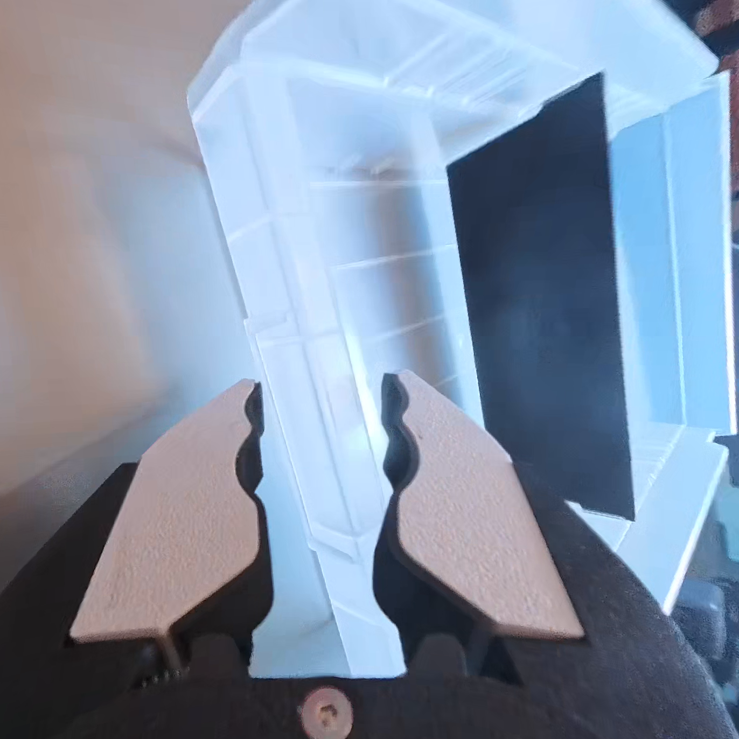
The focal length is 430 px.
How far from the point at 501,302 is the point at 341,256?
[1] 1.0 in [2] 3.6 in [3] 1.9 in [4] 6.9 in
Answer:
2
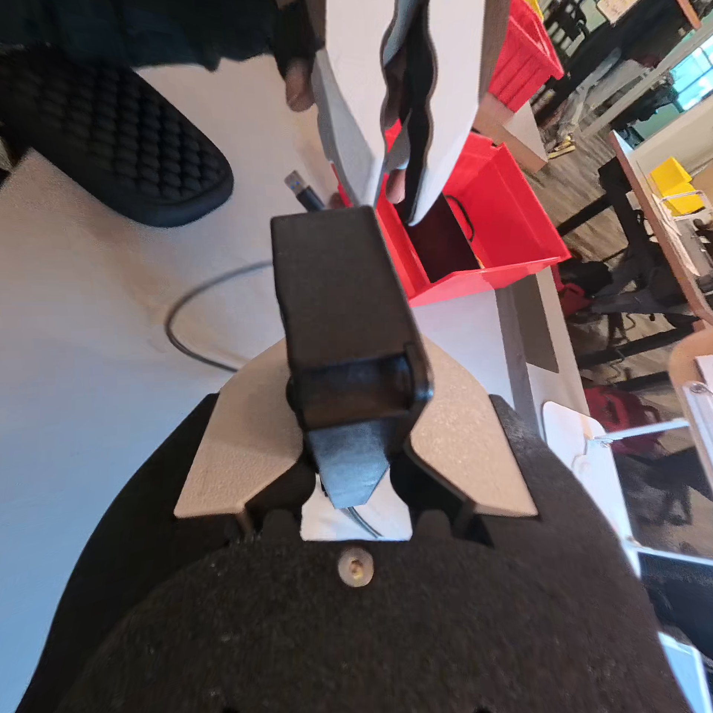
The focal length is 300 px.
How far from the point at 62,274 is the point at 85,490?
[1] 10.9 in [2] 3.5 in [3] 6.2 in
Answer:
3
